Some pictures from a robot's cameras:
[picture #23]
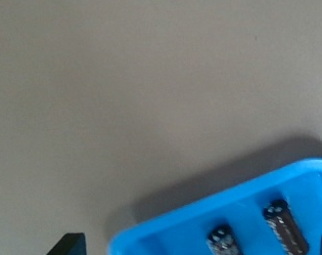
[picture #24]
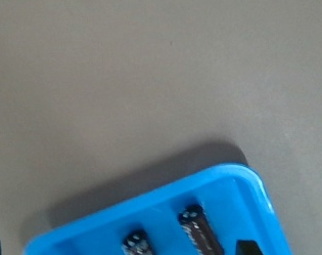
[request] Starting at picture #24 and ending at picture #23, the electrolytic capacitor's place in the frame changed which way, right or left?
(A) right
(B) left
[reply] A
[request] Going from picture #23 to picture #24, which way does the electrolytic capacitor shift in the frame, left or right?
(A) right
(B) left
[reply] B
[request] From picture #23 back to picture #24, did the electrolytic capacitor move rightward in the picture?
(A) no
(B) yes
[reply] A
